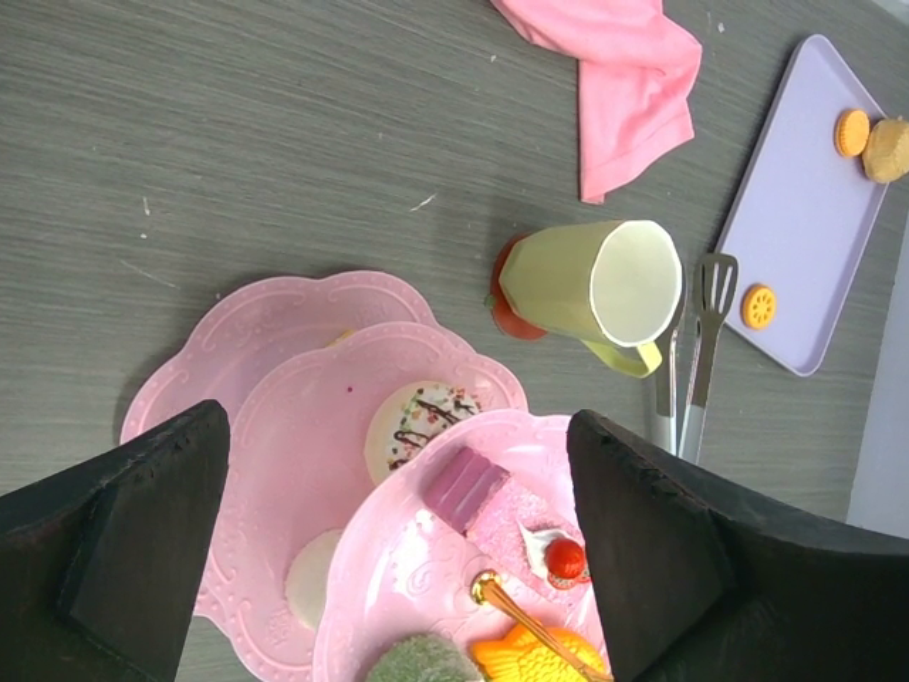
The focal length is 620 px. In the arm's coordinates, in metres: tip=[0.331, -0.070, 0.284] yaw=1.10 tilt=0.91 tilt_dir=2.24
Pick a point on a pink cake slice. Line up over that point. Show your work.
Pink cake slice: pixel (486, 505)
Going straight down, the gripper lands at: (203, 347)
Error right in the picture ≈ 0.052 m
Error up in the picture ≈ -0.040 m
Picture right, in the arm's axes = (cos(yaw), sin(yaw)) = (cos(1.10), sin(1.10)) = (0.454, 0.891)
Picture up, in the arm's axes = (-sin(yaw), cos(yaw)) = (-0.891, 0.454)
Move = error right * picture right + error up * picture up = 0.052 * (0.454, 0.891) + (-0.040) * (-0.891, 0.454) = (0.059, 0.028) m
Goal = tip + move = (0.331, -0.070) + (0.059, 0.028) = (0.390, -0.042) m
Length of the move = sqrt(0.059^2 + 0.028^2) = 0.065 m
Lined up before the move (within 0.02 m)? 0.065 >= 0.02, so no
